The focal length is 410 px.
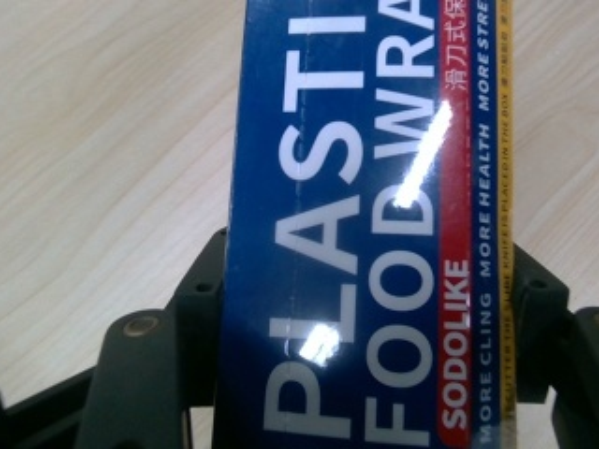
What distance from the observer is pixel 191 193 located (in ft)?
0.60

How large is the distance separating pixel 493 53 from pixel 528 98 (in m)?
0.14

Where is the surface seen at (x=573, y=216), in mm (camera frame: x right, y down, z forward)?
(129, -4, 186)

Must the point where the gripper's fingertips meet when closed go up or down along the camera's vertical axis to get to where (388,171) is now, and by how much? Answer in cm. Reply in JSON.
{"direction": "up", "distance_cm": 1.7}

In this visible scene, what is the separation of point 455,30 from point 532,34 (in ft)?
0.51

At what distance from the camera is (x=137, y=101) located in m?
0.18

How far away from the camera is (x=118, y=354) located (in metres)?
0.06

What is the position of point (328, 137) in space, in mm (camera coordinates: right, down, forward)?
(5, -15, 72)

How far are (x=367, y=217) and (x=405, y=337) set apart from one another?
21mm

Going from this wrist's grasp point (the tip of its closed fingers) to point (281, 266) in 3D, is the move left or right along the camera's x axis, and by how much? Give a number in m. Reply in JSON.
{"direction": "left", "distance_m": 0.017}

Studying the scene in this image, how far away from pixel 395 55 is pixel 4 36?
193 mm

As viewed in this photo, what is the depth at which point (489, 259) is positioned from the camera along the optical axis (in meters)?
0.07

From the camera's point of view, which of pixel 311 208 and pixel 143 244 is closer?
pixel 311 208

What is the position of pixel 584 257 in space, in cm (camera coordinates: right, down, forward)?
(13.4, 1.5, 18.5)

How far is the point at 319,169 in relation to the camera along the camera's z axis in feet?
0.23

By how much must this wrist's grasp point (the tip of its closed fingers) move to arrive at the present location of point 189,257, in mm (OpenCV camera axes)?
(-62, 7, 68)

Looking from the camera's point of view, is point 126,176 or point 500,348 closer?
point 500,348

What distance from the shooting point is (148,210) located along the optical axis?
0.18m

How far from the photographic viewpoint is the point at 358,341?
66 millimetres

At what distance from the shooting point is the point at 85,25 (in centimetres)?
18.6

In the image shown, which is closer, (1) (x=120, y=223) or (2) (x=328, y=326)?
(2) (x=328, y=326)

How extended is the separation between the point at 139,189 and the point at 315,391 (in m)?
0.14

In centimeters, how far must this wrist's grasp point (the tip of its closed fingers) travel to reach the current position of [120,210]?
11.6

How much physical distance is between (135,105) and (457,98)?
15.6 cm

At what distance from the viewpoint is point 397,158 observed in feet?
0.23
